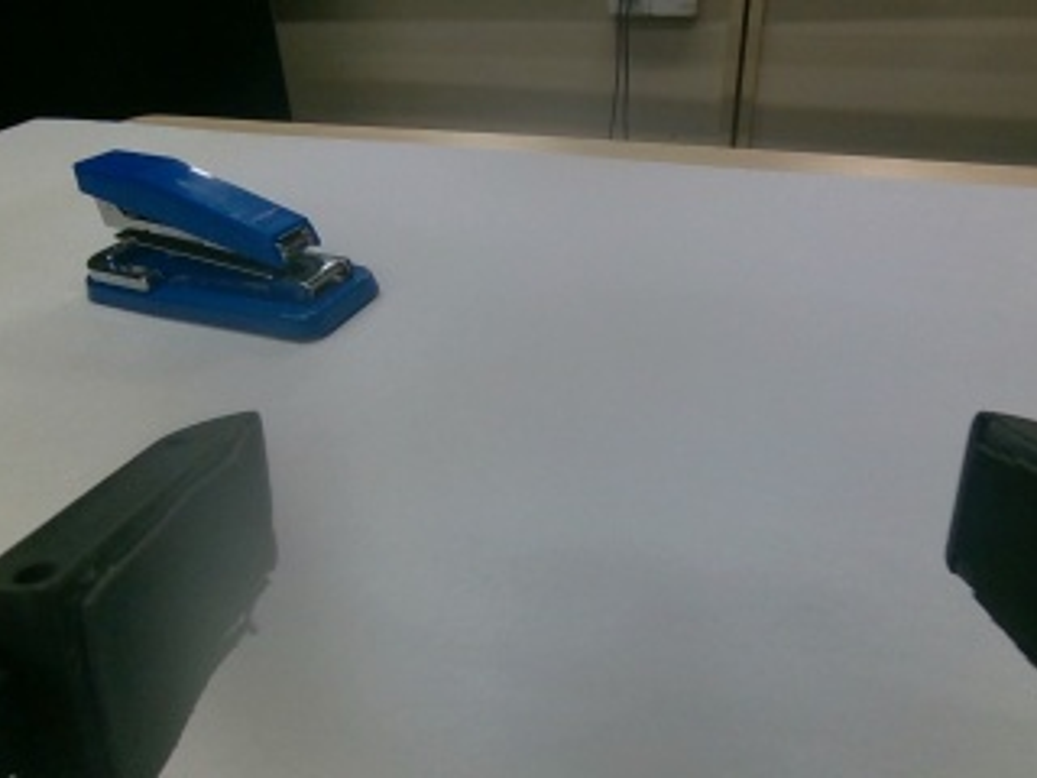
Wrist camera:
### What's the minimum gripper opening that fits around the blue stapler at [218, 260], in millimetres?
56 millimetres

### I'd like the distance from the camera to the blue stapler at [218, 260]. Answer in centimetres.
28.8 centimetres

